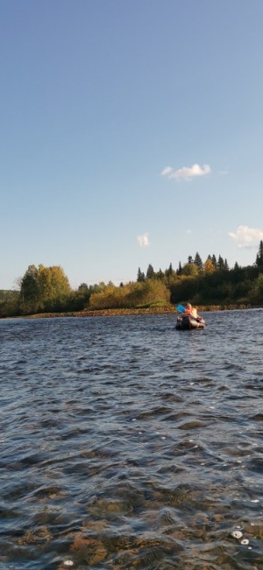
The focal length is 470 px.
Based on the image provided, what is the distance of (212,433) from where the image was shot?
38.3 feet

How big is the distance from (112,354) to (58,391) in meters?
13.4

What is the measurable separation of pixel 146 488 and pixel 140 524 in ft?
4.16

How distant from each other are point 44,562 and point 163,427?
21.1ft

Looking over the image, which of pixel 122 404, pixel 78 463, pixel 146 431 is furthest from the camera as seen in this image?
pixel 122 404

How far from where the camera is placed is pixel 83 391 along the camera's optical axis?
718 inches

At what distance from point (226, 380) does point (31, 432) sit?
892cm

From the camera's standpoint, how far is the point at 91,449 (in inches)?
436

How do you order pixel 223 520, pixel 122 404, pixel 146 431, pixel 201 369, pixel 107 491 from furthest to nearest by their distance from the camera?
1. pixel 201 369
2. pixel 122 404
3. pixel 146 431
4. pixel 107 491
5. pixel 223 520

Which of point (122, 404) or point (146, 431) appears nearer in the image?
point (146, 431)

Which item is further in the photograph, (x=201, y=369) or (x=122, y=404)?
(x=201, y=369)

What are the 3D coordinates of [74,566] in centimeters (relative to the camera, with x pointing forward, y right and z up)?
(632, -75, -373)

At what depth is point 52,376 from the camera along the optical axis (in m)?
23.1

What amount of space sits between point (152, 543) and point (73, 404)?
9.42 meters

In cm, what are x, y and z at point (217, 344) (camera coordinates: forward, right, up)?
(3378, 618, -432)

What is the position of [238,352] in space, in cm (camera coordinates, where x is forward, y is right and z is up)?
(2814, 640, -407)

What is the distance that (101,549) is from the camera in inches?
263

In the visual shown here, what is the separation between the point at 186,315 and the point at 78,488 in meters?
41.3

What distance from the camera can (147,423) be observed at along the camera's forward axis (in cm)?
1301

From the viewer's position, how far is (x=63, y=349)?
37.1 meters

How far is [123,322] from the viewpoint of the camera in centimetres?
7507

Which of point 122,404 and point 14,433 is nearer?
point 14,433

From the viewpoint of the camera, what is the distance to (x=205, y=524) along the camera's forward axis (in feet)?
23.7
